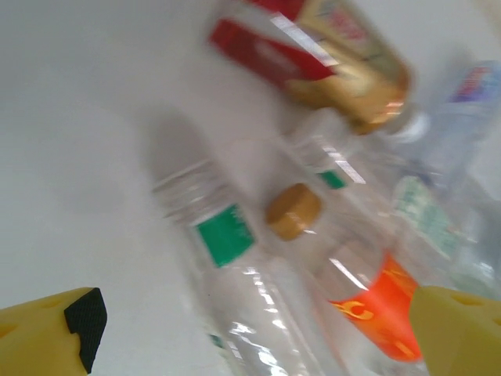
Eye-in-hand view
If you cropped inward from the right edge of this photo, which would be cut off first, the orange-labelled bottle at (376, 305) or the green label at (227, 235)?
the orange-labelled bottle
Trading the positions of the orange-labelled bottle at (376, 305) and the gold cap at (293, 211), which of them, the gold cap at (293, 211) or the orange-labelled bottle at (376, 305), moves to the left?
the orange-labelled bottle
